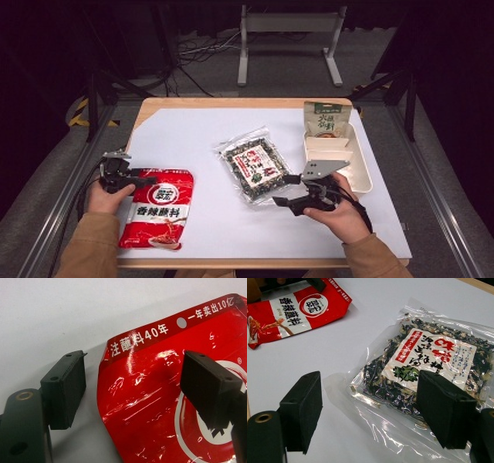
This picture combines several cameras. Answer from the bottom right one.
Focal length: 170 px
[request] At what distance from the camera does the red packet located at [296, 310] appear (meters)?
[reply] The camera sees the red packet located at [296, 310] at a depth of 0.345 meters.
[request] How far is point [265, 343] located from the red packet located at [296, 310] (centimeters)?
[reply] Going straight from point [265, 343] to the red packet located at [296, 310] covers 10.2 centimeters.
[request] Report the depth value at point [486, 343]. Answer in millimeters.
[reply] The camera is separated from point [486, 343] by 268 millimeters.
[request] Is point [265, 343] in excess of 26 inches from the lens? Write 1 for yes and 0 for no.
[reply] 0
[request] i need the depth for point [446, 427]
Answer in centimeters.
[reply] Measured from the camera, point [446, 427] is 7.6 centimeters away.
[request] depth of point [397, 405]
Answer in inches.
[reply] In camera coordinates, point [397, 405] has a depth of 8.1 inches.
